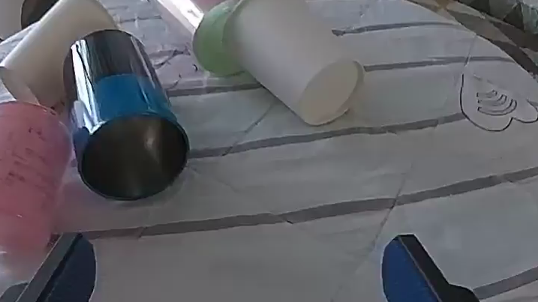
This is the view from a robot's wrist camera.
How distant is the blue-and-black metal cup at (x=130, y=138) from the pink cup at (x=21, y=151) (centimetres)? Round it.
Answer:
6 centimetres
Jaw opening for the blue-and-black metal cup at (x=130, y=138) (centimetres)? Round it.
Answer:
6 centimetres
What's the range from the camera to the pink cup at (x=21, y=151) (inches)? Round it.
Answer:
9 inches
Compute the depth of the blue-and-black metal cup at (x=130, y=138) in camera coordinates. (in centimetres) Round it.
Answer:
25 centimetres
